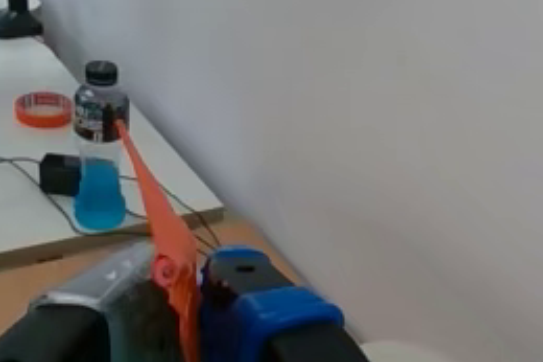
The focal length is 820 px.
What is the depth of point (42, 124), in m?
1.267
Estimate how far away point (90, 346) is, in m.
0.099
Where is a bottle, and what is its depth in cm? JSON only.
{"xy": [99, 103], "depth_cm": 97.2}
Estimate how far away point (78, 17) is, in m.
1.534
